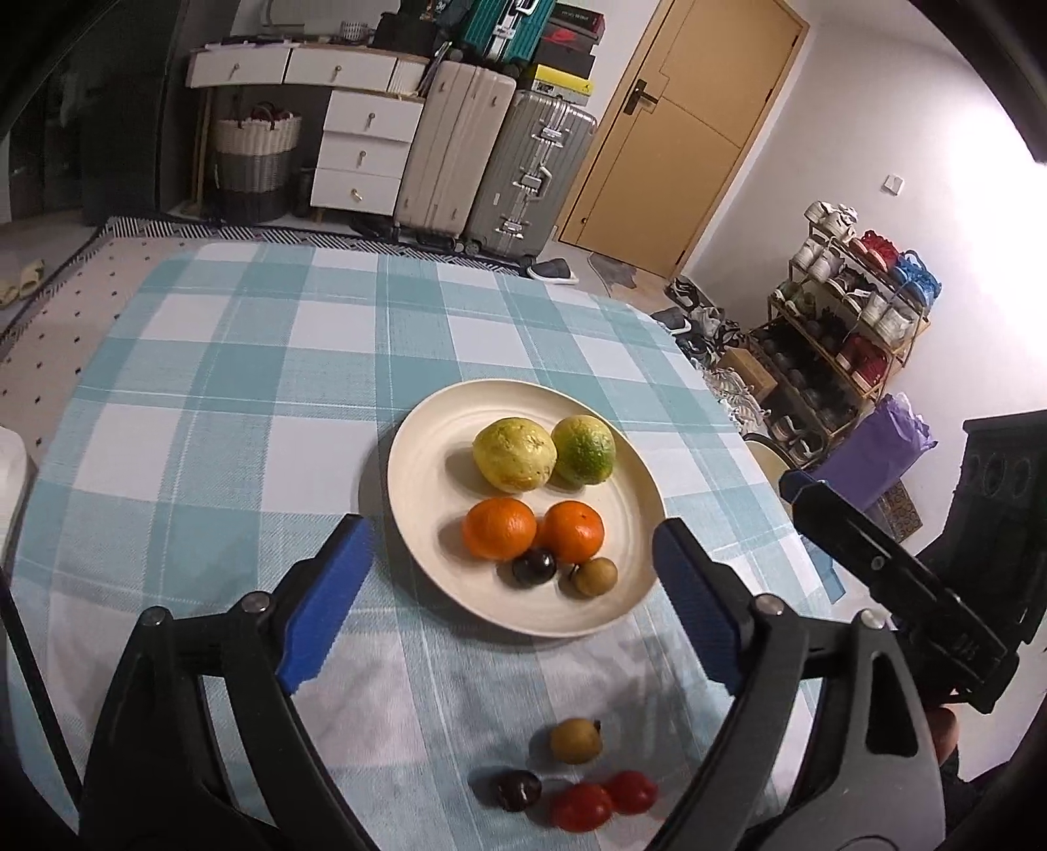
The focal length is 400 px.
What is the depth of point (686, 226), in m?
2.455
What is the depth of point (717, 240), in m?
2.478
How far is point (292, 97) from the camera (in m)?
1.208
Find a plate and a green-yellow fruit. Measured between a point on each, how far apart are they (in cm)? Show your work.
Plate: pixel (434, 476), depth: about 30.0 cm
Green-yellow fruit: pixel (514, 453), depth: about 28.2 cm
Gap across the image: about 6.4 cm
Depth gap = 30.0 - 28.2 = 1.8 cm
Distance = sqrt(gap across the image^2 + depth gap^2) = sqrt(6.4^2 + 1.8^2) = 6.6 cm
